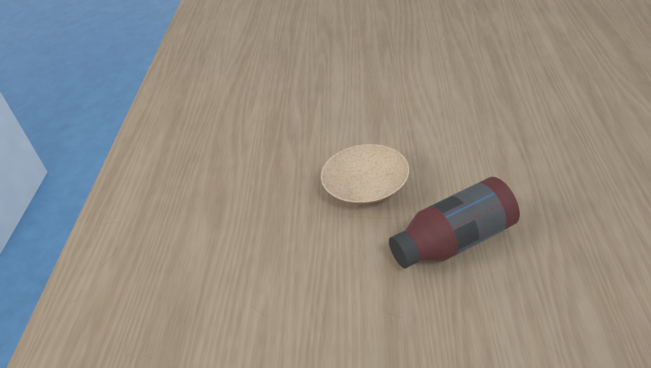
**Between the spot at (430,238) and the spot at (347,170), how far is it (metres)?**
0.157

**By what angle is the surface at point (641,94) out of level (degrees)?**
0

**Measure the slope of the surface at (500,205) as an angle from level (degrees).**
46

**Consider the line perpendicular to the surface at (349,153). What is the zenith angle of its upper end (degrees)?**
51

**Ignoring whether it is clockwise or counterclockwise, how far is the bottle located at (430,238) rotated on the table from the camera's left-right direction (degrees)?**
27

